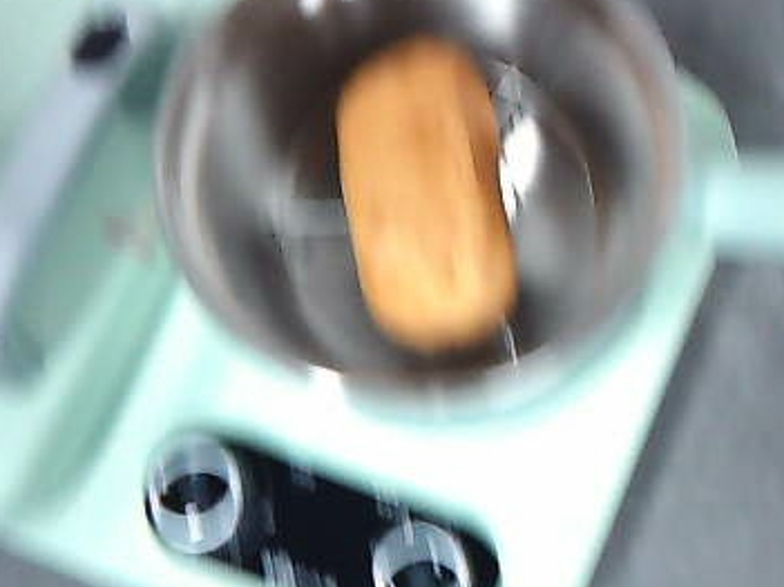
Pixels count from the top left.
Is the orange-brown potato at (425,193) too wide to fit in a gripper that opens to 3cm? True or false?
True.
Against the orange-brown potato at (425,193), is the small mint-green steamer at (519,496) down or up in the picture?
down
